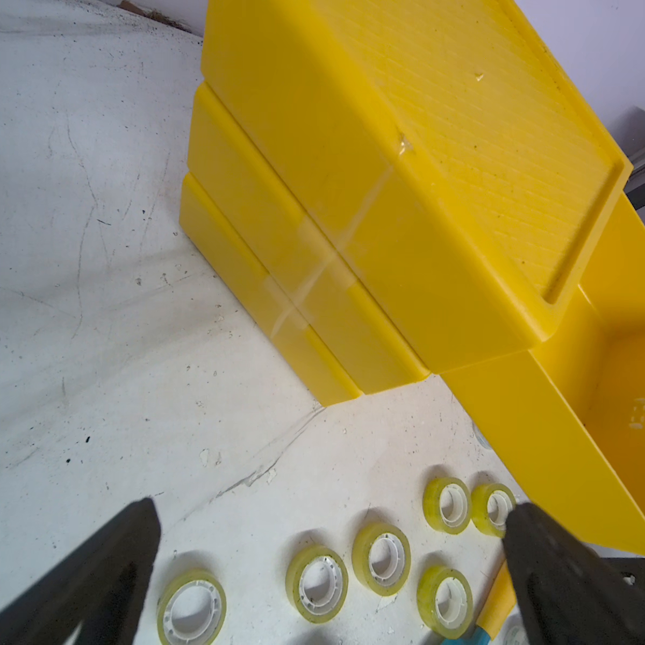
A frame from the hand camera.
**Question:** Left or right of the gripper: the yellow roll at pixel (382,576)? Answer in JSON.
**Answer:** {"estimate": "right"}

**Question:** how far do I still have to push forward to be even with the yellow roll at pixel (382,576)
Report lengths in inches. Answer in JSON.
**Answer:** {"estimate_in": 4.6}

